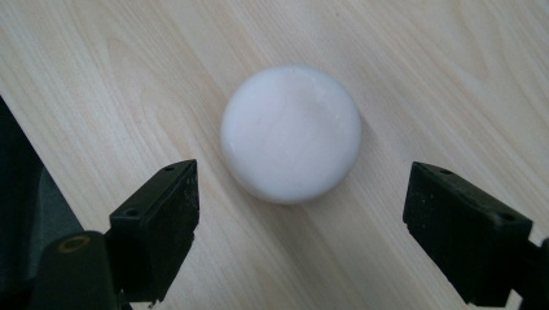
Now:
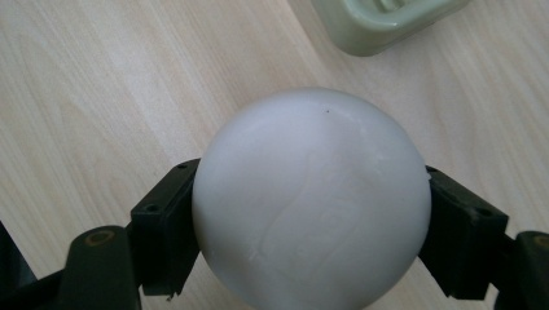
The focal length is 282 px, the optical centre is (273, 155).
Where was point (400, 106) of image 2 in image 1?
[429, 19]
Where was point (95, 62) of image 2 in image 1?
[142, 0]
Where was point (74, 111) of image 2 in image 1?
[121, 45]
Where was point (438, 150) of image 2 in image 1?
[470, 56]
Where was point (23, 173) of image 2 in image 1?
[68, 109]
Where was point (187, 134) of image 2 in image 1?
[232, 59]
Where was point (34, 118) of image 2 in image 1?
[81, 54]
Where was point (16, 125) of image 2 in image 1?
[62, 63]
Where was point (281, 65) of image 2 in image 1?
out of view
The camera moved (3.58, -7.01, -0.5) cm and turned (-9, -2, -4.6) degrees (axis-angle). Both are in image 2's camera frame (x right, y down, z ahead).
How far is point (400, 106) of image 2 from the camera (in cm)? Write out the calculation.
Match in image 1: (429, 19)
Lens distortion: small
Without the rotation = (429, 19) rotated by (9, 2, 4.6) degrees = (471, -29)
Parallax in y = -29 - 106 = -135 px
Pixels from centre = -29 - 155 = -184 px
Depth = (focal length * move down - pixels from centre * move ahead) / parallax = (282 * (-7.01) - (-184) * (-0.5)) / (-135) = (-1976.82 - 92) / (-135) = -2068.82 / (-135) = 15.3 cm
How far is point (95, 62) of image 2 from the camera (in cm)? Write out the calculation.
Match in image 1: (142, 0)
Lens distortion: small
Without the rotation = (142, 0) rotated by (9, 2, 4.6) degrees = (156, -72)
Parallax in y = -72 - 62 = -134 px
Pixels from centre = -72 - 155 = -227 px
Depth = (focal length * move down - pixels from centre * move ahead) / parallax = (282 * (-7.01) - (-227) * (-0.5)) / (-134) = (-1976.82 - 113.5) / (-134) = -2090.32 / (-134) = 15.6 cm
